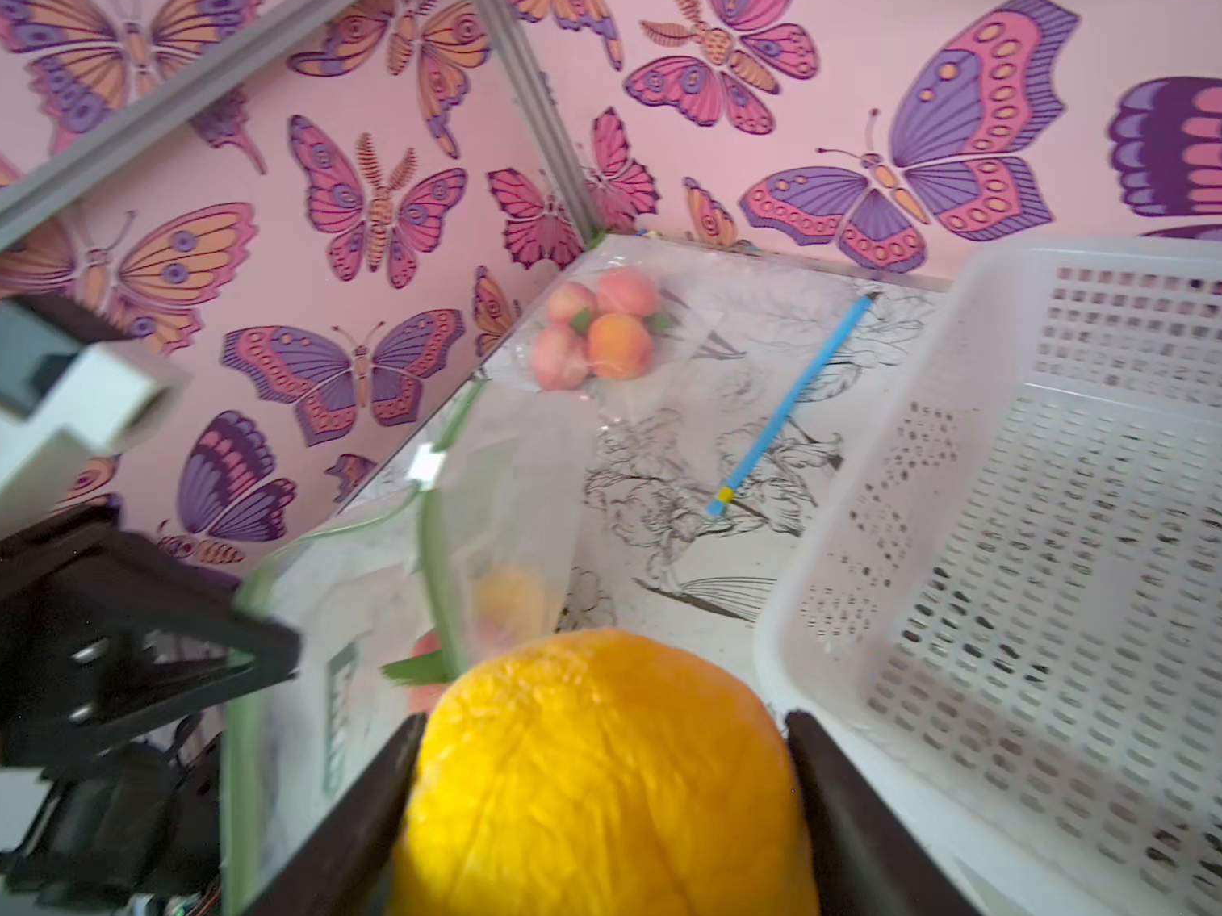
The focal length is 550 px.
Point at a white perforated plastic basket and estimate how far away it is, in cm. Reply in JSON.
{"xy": [1082, 643], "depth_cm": 31.6}
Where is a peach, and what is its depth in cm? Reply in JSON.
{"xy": [619, 337], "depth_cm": 57.5}
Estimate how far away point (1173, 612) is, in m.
0.309
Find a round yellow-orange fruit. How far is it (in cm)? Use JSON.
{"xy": [603, 805], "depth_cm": 6.6}
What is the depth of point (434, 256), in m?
0.743
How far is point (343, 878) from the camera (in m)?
0.065
